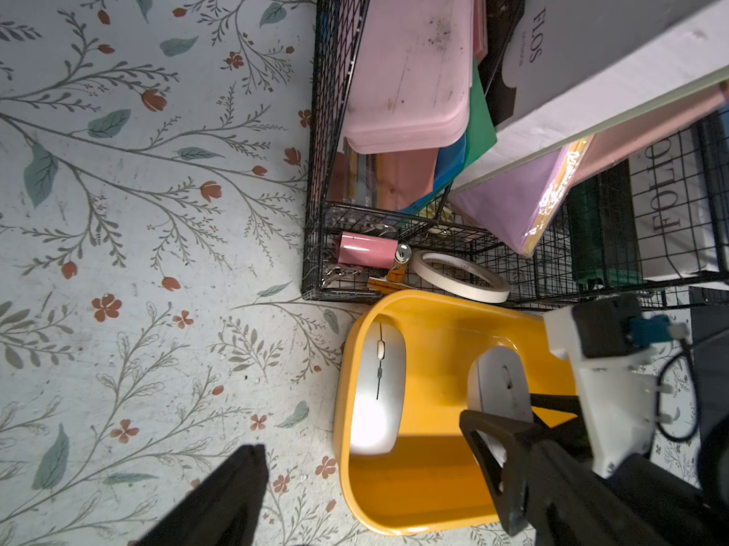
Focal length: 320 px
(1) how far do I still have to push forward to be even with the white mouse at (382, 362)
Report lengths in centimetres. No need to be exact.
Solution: 15 centimetres
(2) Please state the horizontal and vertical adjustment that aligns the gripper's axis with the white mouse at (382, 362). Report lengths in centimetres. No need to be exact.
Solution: 1 centimetre left, 9 centimetres down
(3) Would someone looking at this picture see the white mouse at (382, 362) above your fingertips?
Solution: yes
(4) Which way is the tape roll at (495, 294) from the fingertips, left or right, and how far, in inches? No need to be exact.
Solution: 3 inches right
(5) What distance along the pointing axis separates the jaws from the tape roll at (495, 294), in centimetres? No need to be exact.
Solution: 17 centimetres
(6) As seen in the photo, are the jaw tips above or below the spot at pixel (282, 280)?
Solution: below
